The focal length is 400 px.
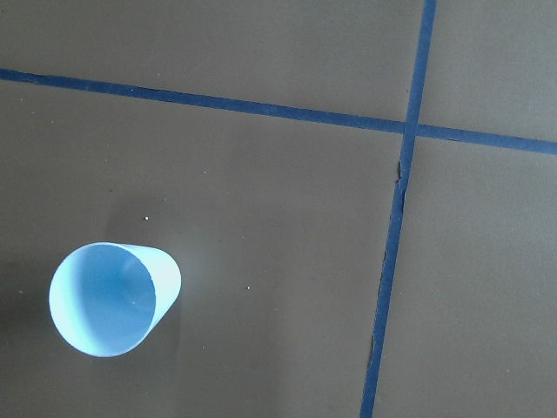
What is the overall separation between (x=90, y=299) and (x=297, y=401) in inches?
7.49

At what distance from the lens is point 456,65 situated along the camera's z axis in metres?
0.34

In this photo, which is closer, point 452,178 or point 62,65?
point 452,178

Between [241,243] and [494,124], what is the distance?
0.23 meters

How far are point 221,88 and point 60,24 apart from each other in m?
0.16

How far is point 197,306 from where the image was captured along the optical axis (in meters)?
0.35

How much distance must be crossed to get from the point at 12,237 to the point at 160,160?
0.502 feet

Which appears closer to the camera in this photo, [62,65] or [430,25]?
[430,25]

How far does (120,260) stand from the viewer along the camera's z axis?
345 millimetres

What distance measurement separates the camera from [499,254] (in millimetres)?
334

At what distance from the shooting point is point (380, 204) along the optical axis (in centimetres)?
34.1

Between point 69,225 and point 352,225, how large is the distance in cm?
25.0

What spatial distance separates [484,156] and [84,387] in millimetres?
400

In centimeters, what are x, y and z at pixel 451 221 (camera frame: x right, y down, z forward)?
(14.4, 1.2, 33.7)

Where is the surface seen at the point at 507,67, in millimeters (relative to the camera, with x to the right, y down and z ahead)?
(191, -117, 335)

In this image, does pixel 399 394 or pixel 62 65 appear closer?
pixel 399 394

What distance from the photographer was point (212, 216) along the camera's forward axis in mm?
351

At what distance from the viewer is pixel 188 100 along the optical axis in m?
0.35

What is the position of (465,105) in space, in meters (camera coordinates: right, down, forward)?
(0.156, -0.085, 0.337)

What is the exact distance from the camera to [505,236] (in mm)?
334

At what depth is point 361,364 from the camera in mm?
341
